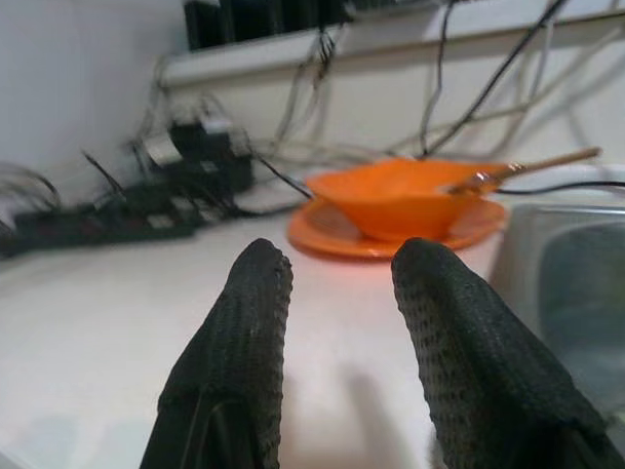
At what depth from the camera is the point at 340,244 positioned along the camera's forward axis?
379 mm

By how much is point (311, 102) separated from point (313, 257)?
377 mm

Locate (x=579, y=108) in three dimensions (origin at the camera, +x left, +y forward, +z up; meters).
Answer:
(-0.323, 0.502, 0.153)

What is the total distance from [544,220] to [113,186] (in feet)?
2.106

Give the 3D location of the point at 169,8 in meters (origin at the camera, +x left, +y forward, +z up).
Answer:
(0.281, 0.812, 0.444)

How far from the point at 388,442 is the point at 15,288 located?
0.372 metres

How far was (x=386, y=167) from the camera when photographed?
498 mm

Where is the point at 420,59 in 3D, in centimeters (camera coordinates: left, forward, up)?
(-14.7, 56.6, 23.9)

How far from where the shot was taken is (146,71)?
0.784 metres

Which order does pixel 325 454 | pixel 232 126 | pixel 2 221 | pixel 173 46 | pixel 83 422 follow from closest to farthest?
pixel 325 454 → pixel 83 422 → pixel 2 221 → pixel 232 126 → pixel 173 46

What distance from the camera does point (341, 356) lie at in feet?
0.751

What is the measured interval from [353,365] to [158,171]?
20.40 inches

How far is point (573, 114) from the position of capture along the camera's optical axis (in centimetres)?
50.7

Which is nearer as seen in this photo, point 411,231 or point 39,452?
point 39,452

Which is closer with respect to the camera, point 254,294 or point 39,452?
point 254,294

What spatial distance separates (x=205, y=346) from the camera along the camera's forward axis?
0.065 meters

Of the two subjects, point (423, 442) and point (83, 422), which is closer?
point (423, 442)

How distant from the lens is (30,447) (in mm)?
192

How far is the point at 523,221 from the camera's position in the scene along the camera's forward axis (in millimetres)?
443

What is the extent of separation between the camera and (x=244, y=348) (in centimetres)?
6.4

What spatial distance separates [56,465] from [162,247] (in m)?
0.292

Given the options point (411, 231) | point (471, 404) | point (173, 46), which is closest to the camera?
point (471, 404)

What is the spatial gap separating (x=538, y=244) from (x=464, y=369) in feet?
1.229
